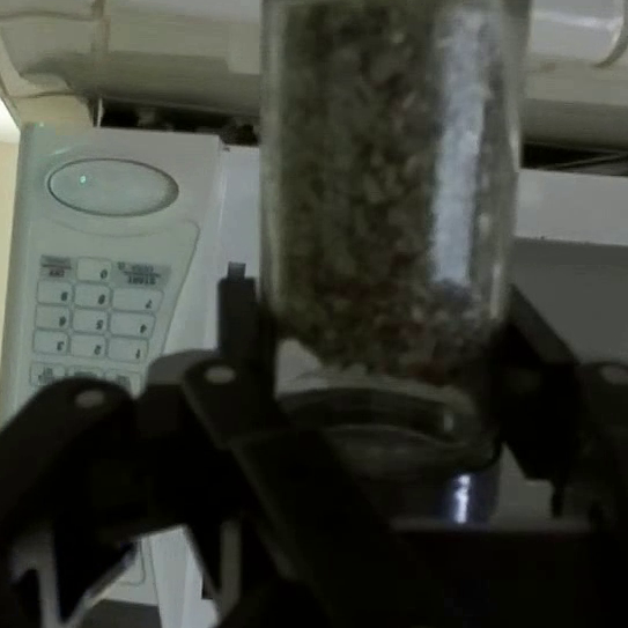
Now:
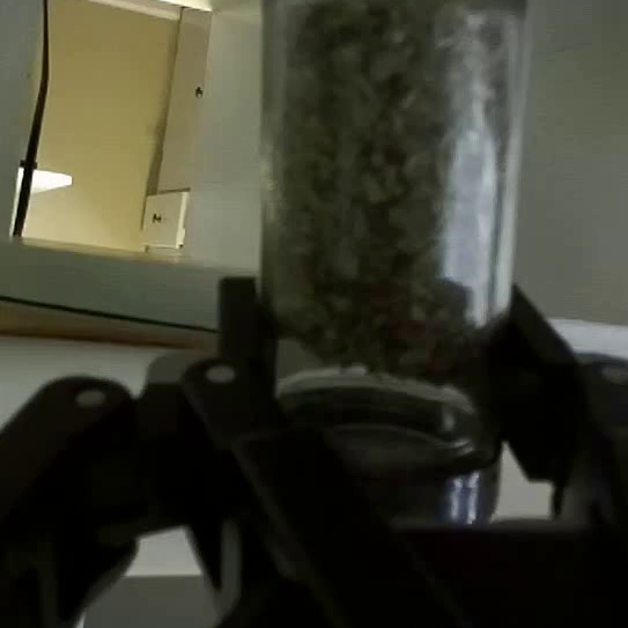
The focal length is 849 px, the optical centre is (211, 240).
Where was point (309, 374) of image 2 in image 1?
moved
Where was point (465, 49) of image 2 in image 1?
moved
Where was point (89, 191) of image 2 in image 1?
hidden
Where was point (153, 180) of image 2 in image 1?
hidden
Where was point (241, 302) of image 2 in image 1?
on the gripper
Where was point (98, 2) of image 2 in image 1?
out of view
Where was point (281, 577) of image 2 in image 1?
on the gripper
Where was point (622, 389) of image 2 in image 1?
on the gripper
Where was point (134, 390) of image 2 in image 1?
on the gripper
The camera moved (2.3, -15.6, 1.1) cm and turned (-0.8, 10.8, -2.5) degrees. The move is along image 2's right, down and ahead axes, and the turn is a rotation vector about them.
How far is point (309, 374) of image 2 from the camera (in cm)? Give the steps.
Same point in image 1: it moved, so can't triangulate
Depth by eye: about 14.2 cm
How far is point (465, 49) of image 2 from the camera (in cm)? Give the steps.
Same point in image 1: it moved, so can't triangulate
Depth by eye: about 12.9 cm
